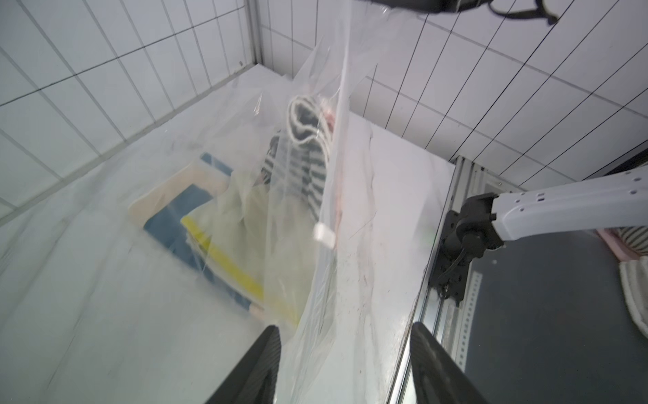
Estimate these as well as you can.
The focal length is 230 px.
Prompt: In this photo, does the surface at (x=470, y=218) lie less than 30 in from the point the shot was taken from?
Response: yes

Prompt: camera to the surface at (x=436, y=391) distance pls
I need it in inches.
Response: 2.7 in, roughly.

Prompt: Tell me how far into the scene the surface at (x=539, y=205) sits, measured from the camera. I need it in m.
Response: 0.323 m from the camera.

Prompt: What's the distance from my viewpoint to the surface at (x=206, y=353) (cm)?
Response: Roughly 35.1 cm.

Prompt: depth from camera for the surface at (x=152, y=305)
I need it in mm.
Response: It's 372 mm away.

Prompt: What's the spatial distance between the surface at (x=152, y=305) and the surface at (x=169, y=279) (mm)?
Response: I'd say 39 mm.

